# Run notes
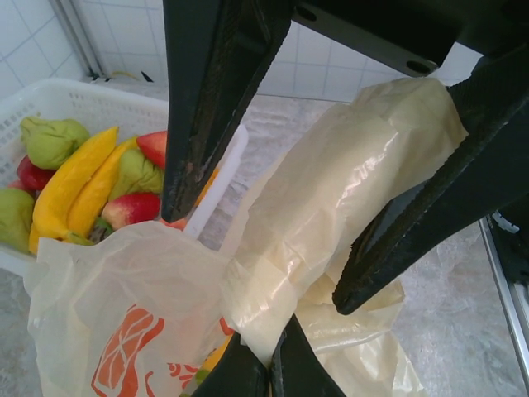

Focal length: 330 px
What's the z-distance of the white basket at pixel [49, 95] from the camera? 48 cm.
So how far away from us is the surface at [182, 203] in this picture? 9 cm.
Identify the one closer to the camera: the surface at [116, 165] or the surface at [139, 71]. The surface at [116, 165].
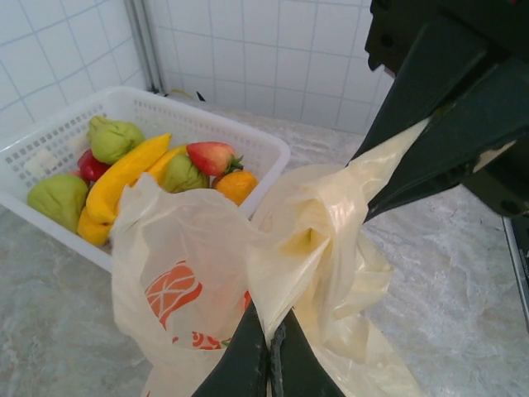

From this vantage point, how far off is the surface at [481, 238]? 47 cm.
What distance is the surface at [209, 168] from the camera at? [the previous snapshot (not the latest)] 10 cm.
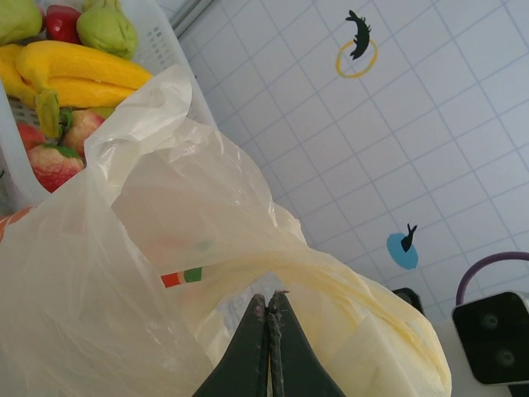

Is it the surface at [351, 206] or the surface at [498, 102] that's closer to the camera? The surface at [498, 102].
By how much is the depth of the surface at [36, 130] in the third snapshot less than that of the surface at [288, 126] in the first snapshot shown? 27 cm.
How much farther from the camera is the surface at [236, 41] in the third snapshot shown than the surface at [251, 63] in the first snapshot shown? 59 cm.
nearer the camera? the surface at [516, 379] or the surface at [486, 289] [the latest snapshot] The surface at [516, 379].
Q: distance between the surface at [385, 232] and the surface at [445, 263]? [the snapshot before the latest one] 9 cm.
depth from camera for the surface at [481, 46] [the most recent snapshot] 53 cm.
